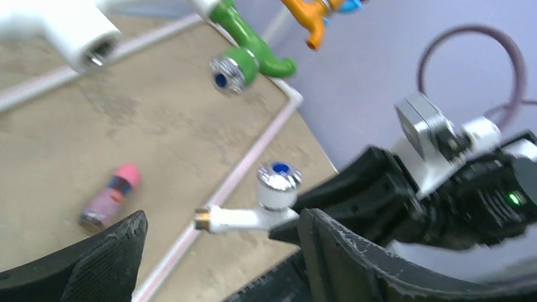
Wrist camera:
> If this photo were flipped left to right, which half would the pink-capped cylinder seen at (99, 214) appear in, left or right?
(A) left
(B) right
B
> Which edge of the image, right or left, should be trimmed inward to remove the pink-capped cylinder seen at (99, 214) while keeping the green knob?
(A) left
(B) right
A
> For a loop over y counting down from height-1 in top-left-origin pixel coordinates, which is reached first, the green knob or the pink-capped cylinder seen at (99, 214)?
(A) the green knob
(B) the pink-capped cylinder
B
